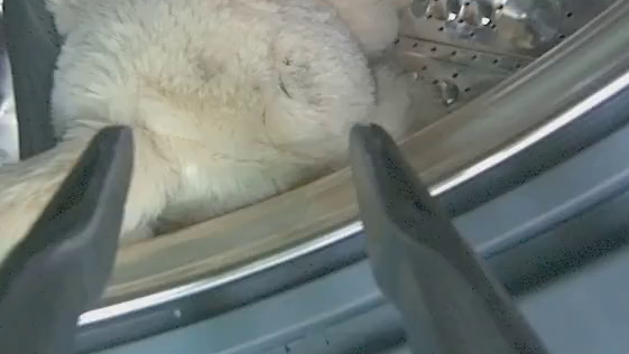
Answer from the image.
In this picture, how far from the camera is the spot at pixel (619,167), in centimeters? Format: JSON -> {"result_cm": 14.4}
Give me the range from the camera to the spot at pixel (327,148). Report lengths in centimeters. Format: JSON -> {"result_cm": 18.5}
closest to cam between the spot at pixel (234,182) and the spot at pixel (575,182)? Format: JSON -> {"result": "spot at pixel (575,182)"}
